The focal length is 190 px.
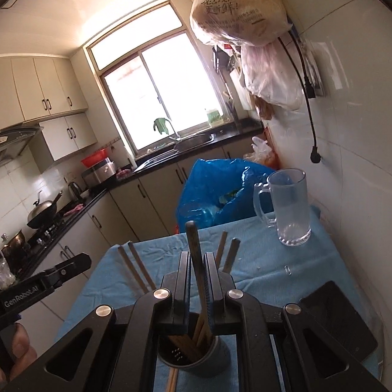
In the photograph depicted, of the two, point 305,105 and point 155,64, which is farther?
point 155,64

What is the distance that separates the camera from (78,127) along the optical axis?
168.5 cm

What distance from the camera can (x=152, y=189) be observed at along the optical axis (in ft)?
5.123

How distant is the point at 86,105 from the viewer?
5.763ft

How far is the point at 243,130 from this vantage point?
1.360m

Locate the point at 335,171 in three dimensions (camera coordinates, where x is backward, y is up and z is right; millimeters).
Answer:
(-416, 76, 391)

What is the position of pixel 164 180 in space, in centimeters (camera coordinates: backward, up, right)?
(-151.3, 12.3, -26.1)

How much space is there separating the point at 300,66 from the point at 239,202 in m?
0.453

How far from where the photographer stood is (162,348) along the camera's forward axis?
6.93 inches

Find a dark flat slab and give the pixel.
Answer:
(340, 320)

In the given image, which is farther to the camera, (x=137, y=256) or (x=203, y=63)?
(x=203, y=63)

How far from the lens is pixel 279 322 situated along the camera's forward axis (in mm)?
58

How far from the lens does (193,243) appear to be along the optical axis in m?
0.113

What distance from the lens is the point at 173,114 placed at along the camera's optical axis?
73.88 inches

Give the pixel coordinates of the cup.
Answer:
[195,360]

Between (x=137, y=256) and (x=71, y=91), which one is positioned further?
(x=71, y=91)

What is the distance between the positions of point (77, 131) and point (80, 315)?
193.3 cm

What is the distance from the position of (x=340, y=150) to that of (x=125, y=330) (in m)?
0.517

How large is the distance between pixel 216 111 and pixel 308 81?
1556 mm
